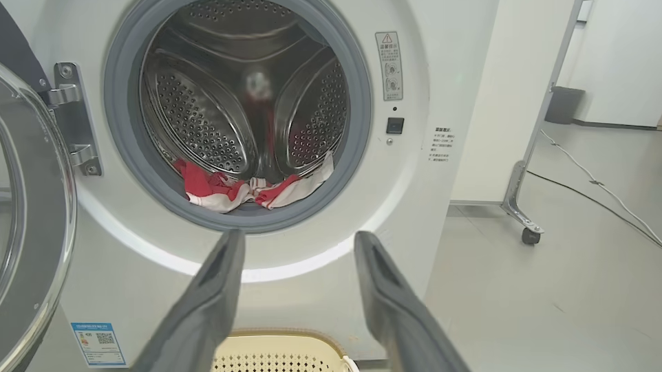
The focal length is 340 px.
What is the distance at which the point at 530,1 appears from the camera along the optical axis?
1011 millimetres

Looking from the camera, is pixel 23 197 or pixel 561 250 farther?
pixel 561 250

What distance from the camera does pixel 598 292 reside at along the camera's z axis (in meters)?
0.977

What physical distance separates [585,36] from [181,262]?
3882 mm

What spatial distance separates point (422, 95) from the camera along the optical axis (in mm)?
446

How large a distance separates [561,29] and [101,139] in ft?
4.051

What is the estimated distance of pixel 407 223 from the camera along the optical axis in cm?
50.7

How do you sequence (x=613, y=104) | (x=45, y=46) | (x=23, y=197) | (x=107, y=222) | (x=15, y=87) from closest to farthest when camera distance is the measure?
(x=15, y=87) → (x=23, y=197) → (x=45, y=46) → (x=107, y=222) → (x=613, y=104)

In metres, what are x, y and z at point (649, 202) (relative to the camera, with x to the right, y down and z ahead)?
(1.542, 0.080, 1.686)

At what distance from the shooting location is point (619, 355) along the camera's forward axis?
2.491ft

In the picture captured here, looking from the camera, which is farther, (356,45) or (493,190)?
(493,190)

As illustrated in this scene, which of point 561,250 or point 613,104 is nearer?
point 561,250

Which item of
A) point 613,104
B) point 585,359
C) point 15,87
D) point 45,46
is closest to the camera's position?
point 15,87

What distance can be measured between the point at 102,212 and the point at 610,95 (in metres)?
4.057

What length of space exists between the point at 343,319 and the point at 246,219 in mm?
249

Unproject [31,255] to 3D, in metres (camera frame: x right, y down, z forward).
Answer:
(-0.275, 0.063, 0.279)

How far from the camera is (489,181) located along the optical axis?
4.196 feet

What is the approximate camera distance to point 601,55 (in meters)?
3.060

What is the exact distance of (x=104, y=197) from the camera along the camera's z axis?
0.447 meters

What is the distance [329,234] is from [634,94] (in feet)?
13.019

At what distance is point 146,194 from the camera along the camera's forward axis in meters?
0.457

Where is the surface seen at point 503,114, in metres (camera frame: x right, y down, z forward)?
(0.562, -0.231, 1.160)

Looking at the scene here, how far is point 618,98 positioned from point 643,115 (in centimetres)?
37.2
